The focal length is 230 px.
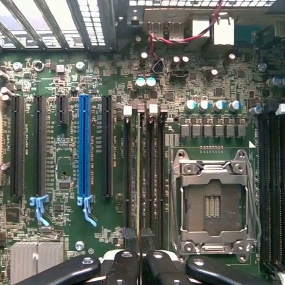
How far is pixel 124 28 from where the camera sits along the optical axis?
0.207m

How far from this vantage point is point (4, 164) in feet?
0.649

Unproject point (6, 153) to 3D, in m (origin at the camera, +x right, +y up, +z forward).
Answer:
(-0.125, -0.010, 0.206)

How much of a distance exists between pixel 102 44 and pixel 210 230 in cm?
19.2

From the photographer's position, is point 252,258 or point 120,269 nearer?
point 120,269

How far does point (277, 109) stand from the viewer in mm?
209

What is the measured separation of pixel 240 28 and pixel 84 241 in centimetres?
23.8

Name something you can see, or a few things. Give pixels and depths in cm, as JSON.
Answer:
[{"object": "ram", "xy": [139, 172], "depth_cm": 21.3}, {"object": "open CPU socket", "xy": [213, 205], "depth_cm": 21.8}, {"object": "motherboard", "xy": [56, 90], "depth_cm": 21.2}]

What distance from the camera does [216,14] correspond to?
0.630 feet

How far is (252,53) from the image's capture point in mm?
228

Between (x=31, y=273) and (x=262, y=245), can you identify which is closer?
(x=31, y=273)

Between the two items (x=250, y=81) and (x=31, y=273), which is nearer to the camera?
(x=31, y=273)

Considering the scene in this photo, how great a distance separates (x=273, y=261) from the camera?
0.216m

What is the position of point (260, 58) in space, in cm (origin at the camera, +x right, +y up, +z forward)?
(11.1, 7.9, 22.9)

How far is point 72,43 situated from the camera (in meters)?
0.201

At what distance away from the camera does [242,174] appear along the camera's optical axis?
0.709ft

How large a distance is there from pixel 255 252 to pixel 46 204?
0.646 ft

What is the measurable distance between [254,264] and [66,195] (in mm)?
185
